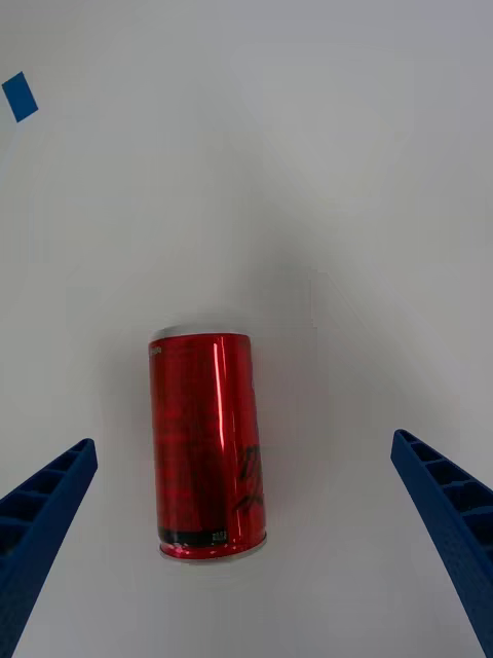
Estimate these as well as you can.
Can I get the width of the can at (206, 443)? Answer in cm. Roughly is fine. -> 5 centimetres, roughly.
